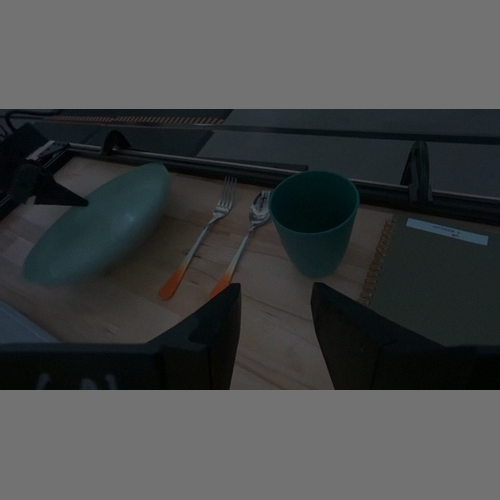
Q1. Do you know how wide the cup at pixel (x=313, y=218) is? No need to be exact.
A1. 8 cm

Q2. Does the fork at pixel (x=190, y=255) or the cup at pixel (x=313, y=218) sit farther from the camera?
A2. the fork

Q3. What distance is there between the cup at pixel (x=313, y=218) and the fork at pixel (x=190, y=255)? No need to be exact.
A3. 18 cm

